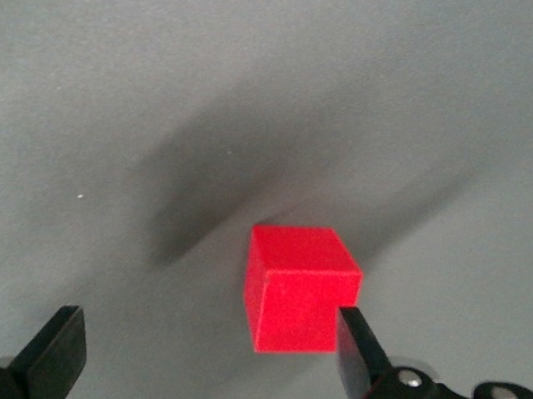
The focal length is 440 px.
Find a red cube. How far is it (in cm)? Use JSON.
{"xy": [298, 286], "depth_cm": 14.6}
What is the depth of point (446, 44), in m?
0.16
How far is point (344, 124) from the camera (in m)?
0.17
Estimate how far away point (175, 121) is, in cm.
16.1
